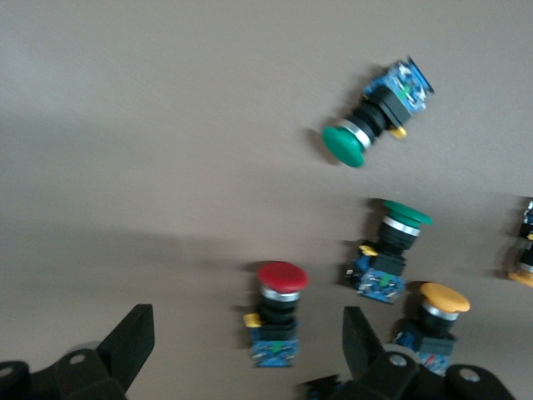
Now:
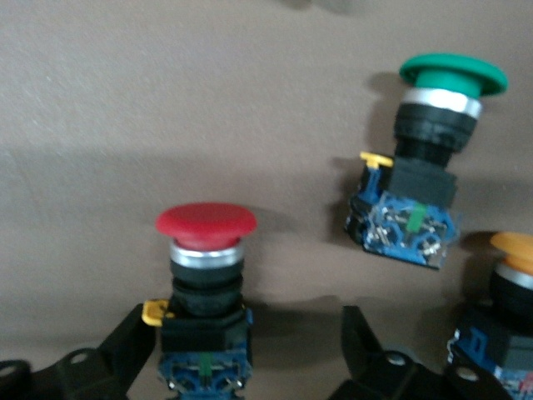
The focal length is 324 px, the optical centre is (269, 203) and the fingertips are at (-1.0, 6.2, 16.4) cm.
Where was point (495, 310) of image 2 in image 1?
[419, 323]
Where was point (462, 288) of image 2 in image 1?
[404, 310]
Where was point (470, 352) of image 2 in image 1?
[405, 343]
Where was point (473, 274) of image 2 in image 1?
[411, 302]
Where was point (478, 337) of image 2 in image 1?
[410, 337]
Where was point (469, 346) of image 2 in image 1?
[405, 340]
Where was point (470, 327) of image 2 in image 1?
[407, 331]
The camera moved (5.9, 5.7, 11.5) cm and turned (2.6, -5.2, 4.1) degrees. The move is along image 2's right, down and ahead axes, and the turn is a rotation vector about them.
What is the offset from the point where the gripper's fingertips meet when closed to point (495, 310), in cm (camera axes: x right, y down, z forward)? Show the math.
Same point in image 1: (419, 323)
Lens distortion: small
Corrected for the turn = (419, 323) rotated by (-2.6, 5.2, -4.1) degrees = (469, 334)
Disparity in x = 469 - 495 = -26 px
Pixels from centre = 469 - 269 = 200 px
Depth = (focal length * move right - pixels from centre * move ahead) / disparity = (324 * 5.9 - 200 * 11.5) / (-26) = (1911.6 - 2300) / (-26) = -388.4 / (-26) = 14.9 cm
Right of the camera = (x - centre x) * depth / focal length = (495 - 269) * 14.9 / 324 = 10.4 cm
Down from the camera = (y - centre y) * depth / focal length = (310 - 203) * 14.9 / 324 = 4.9 cm
Offset = (right, down, depth) - fingertips = (10.4, 4.9, 14.9) - (-1.0, 6.2, 16.4) = (11.4, -1.3, -1.5) cm
Between the fingers? no
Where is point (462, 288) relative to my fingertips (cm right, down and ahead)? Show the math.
Same point in image 1: (404, 310)
Lens distortion: small
Corrected for the turn = (404, 310) rotated by (-2.6, 5.2, -4.1) degrees = (451, 320)
Disparity in y = 320 - 288 = 32 px
Pixels from centre = 320 - 203 = 117 px
Depth = (focal length * move down - pixels from centre * move ahead) / disparity = (324 * 5.7 - 117 * 11.5) / 32 = (1846.8 - 1345.5) / 32 = 501.3 / 32 = 15.7 cm
Right of the camera = (x - centre x) * depth / focal length = (462 - 269) * 15.7 / 324 = 9.4 cm
Down from the camera = (y - centre y) * depth / focal length = (288 - 203) * 15.7 / 324 = 4.1 cm
Offset = (right, down, depth) - fingertips = (9.4, 4.1, 15.7) - (-1.0, 6.2, 16.4) = (10.4, -2.1, -0.7) cm
Between the fingers? no
